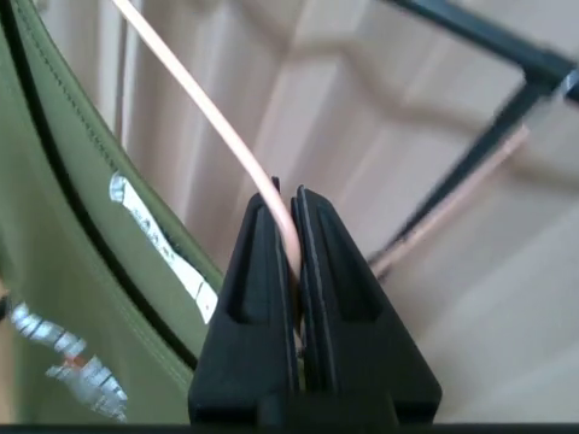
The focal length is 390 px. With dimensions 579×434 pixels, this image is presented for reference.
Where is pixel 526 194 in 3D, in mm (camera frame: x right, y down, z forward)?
(338, -32, 579)

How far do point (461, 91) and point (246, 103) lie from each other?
1.138 ft

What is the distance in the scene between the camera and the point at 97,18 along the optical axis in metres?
0.723

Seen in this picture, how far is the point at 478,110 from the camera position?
0.550 m

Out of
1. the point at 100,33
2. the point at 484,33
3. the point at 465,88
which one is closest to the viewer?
the point at 484,33

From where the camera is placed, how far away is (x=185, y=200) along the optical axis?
0.904 m

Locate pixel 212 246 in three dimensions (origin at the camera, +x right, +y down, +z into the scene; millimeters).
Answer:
(-195, 77, 991)

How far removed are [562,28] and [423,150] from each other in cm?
22.2

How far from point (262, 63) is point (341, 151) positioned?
0.653ft

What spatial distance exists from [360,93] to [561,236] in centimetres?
36.3

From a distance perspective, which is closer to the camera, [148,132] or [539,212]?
[539,212]

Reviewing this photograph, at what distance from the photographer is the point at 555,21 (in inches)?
17.78

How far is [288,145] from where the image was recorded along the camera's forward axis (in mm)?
706

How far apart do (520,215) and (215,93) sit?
52.7 cm

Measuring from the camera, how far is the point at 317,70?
1.961 feet

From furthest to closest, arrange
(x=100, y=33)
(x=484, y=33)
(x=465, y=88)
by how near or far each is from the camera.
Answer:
1. (x=100, y=33)
2. (x=465, y=88)
3. (x=484, y=33)

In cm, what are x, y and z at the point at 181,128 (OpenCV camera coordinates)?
(-22.0, -18.1, 78.8)

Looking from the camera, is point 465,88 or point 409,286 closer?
point 465,88

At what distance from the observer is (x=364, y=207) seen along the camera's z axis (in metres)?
0.736

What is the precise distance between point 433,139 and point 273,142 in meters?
0.276

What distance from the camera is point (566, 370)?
0.739 meters

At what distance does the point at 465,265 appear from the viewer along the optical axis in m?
0.689
